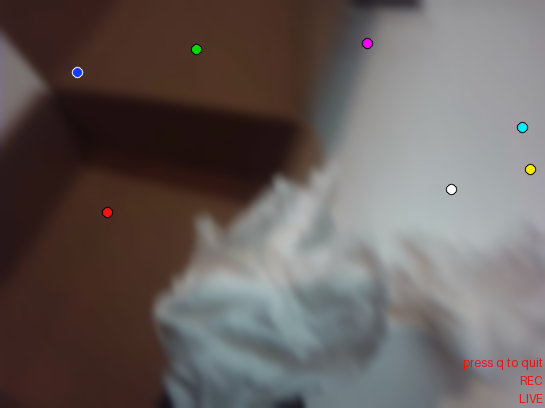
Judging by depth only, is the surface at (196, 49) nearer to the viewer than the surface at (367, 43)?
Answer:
Yep
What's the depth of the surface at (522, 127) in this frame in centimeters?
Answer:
About 24.7 centimetres
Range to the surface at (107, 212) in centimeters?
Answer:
About 28.6 centimetres
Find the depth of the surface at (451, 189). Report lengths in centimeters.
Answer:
About 23.5 centimetres
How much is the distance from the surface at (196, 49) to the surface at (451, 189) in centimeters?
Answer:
About 19.0 centimetres
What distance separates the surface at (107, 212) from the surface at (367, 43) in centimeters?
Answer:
About 24.7 centimetres
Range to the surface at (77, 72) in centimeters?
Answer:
About 28.6 centimetres
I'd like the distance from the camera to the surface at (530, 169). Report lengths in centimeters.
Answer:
About 23.1 centimetres
